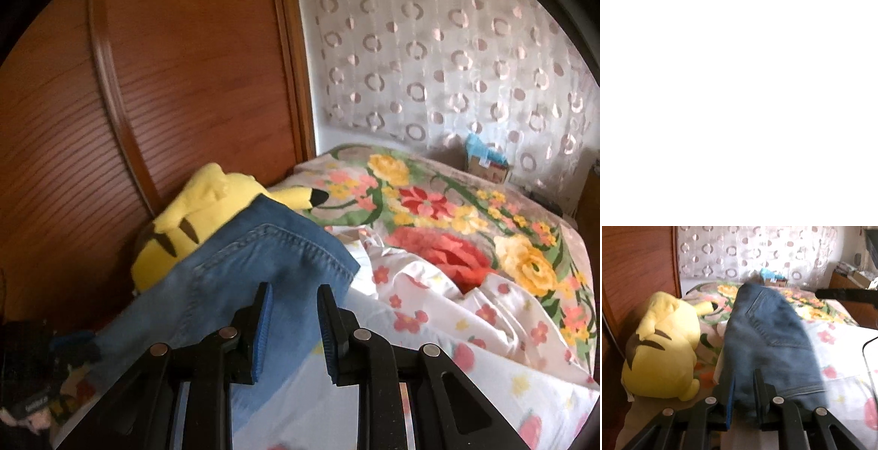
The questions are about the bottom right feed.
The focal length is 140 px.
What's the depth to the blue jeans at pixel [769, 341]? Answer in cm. about 18.7 centimetres
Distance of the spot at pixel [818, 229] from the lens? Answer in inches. about 49.6 inches
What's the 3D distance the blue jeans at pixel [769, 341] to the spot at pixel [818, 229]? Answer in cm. about 211.3 centimetres
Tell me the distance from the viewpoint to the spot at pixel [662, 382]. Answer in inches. about 12.5 inches
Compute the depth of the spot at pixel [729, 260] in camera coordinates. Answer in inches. about 65.9 inches
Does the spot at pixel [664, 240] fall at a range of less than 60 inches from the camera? yes
